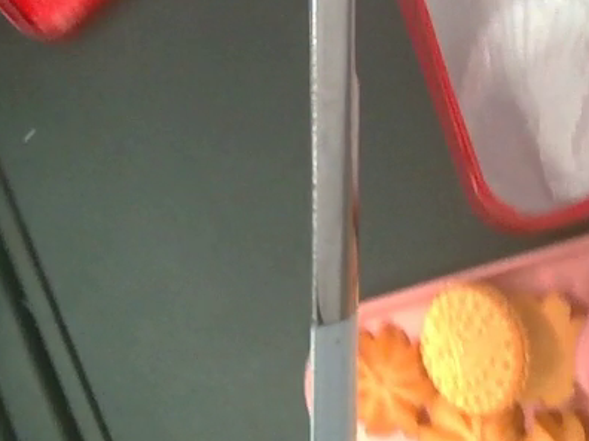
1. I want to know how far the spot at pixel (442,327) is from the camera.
about 24.4cm
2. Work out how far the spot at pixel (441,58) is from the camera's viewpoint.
about 25.0cm
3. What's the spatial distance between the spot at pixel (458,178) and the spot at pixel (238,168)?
about 9.6cm
